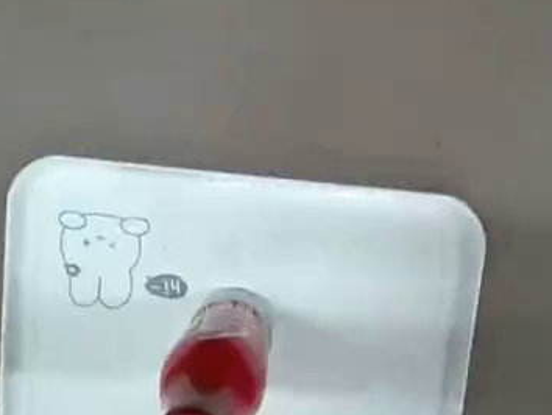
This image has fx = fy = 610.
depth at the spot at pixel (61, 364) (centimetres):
40.4
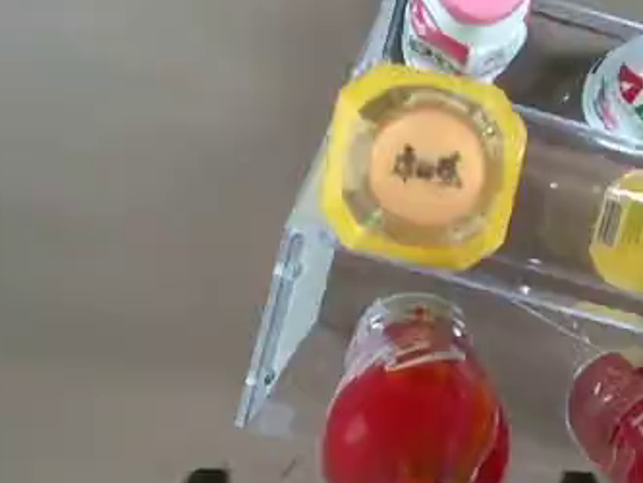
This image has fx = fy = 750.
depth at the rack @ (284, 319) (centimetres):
28.6
